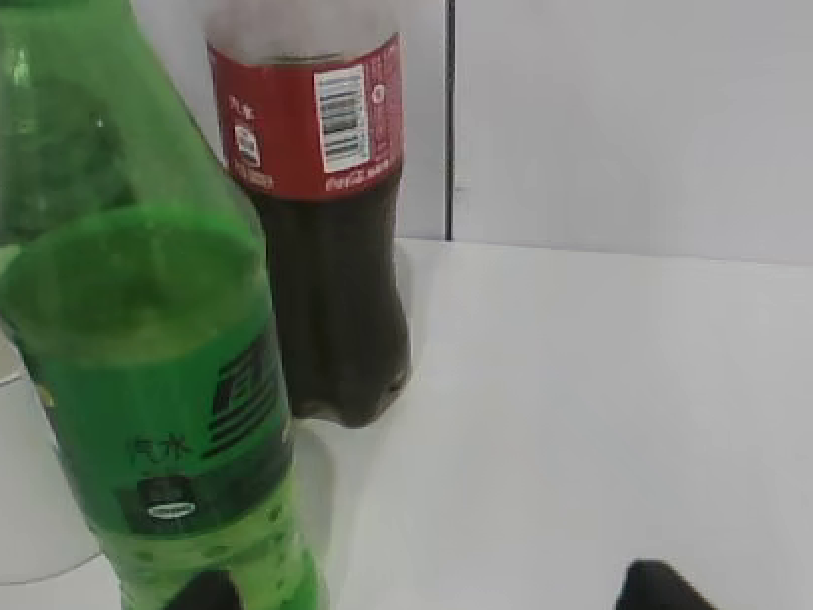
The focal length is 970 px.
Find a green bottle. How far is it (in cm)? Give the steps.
Position in the image: (124, 257)
Opposite edges: (27, 361), (273, 318)
Apparent size = √((273 − 27)² + (361 − 318)²) = 250 px
Real size ≈ 5.1 cm
Distance = focal length × real size / apparent size = 970 × 5.1 / 250 = 19.8 cm
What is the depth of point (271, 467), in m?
0.240
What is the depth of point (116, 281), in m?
0.187
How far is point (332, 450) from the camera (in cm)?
36.8
